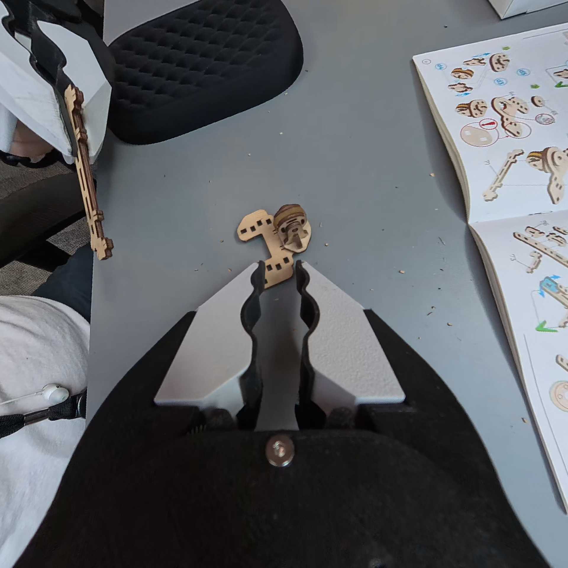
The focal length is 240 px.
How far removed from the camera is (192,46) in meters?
0.20

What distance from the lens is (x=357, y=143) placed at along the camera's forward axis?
18.1 centimetres

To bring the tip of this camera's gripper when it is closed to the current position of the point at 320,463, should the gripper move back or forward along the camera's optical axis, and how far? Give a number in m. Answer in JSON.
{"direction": "back", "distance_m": 0.105}

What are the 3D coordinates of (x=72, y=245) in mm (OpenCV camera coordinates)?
(-976, -176, 1102)

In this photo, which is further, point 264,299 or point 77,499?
point 264,299

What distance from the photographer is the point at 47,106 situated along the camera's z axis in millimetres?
105

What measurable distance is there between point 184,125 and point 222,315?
19.1 cm

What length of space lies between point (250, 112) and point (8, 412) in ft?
1.01

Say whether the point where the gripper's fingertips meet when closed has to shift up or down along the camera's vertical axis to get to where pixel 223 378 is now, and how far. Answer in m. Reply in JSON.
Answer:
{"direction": "down", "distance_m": 0.040}

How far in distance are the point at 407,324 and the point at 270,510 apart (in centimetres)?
12.8

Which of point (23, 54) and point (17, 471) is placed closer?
point (23, 54)

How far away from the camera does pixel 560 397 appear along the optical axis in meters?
0.12

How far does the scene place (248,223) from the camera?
16.9cm

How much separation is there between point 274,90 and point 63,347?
311 millimetres

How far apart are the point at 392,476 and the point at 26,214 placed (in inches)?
20.03

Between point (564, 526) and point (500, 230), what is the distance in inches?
5.86

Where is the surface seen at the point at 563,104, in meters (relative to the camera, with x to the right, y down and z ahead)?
(0.182, -0.117, 0.155)

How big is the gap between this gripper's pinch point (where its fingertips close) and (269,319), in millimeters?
37

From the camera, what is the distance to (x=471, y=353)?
135 millimetres

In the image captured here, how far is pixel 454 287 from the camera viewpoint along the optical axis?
14.5 centimetres

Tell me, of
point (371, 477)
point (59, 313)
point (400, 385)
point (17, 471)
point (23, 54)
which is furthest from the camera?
point (59, 313)

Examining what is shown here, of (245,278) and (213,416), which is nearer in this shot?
(213,416)

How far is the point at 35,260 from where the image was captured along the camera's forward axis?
0.41 meters

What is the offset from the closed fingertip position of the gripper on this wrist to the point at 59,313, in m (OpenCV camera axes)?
(-0.250, 0.046, 0.113)

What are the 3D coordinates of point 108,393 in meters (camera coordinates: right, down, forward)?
(-0.116, 0.072, 0.157)

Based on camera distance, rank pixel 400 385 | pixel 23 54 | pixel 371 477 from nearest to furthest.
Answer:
pixel 371 477 → pixel 400 385 → pixel 23 54

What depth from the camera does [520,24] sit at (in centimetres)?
18.7
